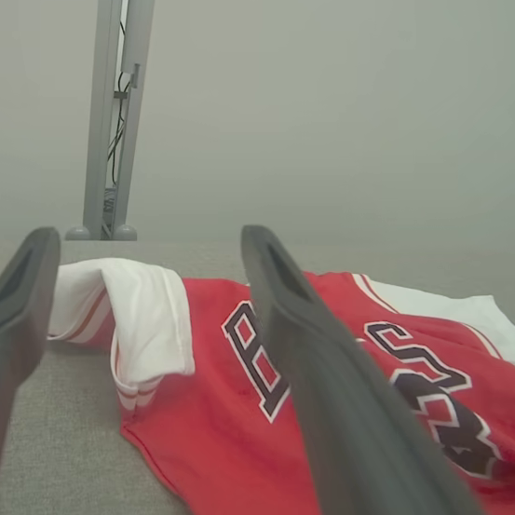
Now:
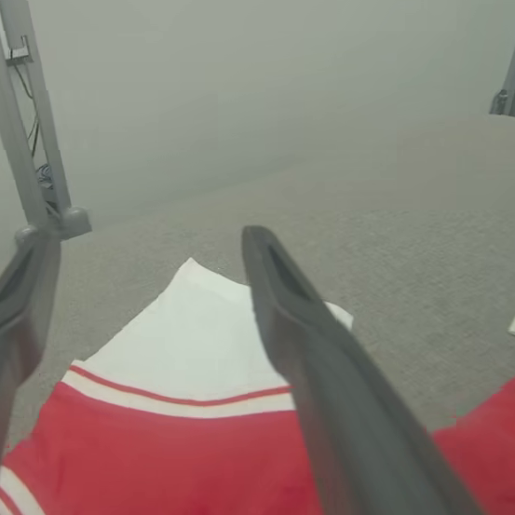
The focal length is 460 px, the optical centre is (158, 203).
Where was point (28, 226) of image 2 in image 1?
[82, 228]
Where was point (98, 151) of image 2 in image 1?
[164, 182]
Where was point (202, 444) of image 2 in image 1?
[201, 414]
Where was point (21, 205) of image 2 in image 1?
[83, 208]
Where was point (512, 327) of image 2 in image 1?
hidden
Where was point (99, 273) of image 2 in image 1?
hidden
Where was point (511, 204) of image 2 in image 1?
out of view
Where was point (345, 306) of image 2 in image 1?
hidden
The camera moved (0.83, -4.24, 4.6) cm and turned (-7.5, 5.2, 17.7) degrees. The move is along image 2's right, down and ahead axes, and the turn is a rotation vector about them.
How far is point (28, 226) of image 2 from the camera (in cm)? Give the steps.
In image 1: (82, 228)
Lens distortion: small
Corrected for the turn = (82, 228) rotated by (7.5, -5.2, -17.7) degrees = (41, 197)
Shift in y = 197 - 226 = -29 px
Pixels from centre = 197 - 203 = -6 px
Depth = (focal length · move down - pixels from centre · move ahead) / shift = (460 · (-4.24) - (-6) · 4.6) / (-29) = (-1950.4 - (-27.6)) / (-29) = -1922.8 / (-29) = 66.3 cm
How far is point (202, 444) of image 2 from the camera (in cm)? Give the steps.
In image 1: (201, 414)
Lens distortion: small
Corrected for the turn = (201, 414) rotated by (7.5, -5.2, -17.7) degrees = (208, 329)
Shift in y = 329 - 444 = -115 px
Pixels from centre = 329 - 203 = 126 px
Depth = (focal length · move down - pixels from centre · move ahead) / shift = (460 · (-4.24) - 126 · 4.6) / (-115) = (-1950.4 - 579.6) / (-115) = -2530 / (-115) = 22.0 cm
